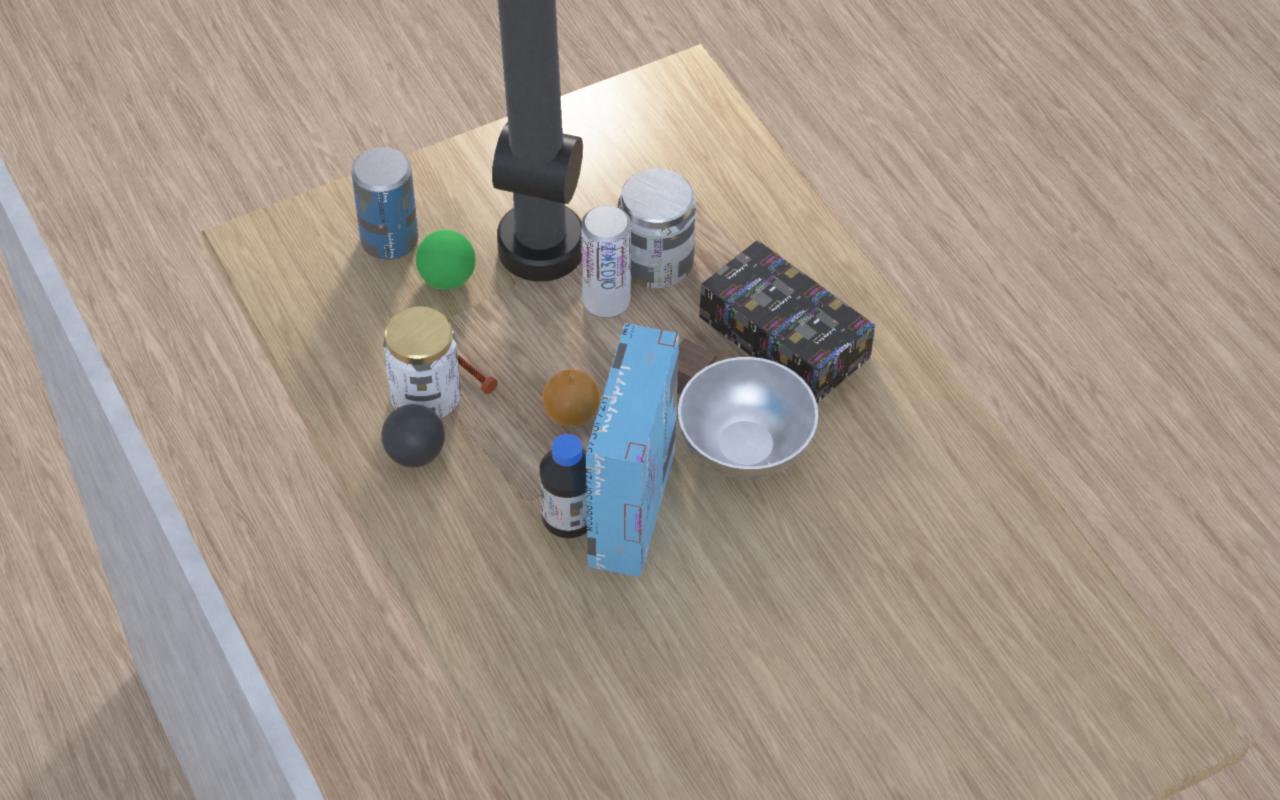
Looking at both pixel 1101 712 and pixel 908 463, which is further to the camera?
pixel 908 463

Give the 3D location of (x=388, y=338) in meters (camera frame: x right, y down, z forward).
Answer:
(-0.261, -0.064, 2.416)

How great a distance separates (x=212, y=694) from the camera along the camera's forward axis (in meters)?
2.264

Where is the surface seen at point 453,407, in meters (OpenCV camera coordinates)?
(-0.200, 0.008, 2.493)

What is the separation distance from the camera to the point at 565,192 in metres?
2.501

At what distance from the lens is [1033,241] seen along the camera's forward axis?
3749mm

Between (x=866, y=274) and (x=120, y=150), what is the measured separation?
66.19 inches

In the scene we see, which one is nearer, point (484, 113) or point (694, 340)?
point (694, 340)

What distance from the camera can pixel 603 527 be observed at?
2.318m

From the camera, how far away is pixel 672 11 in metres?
4.064

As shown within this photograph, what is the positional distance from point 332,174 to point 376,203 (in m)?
1.301

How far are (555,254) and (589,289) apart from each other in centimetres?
7.0

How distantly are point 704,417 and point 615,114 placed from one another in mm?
471

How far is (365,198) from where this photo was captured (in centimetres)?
255.1

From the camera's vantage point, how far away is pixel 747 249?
256.7cm

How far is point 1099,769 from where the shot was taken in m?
2.248

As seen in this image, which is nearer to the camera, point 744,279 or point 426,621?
point 426,621
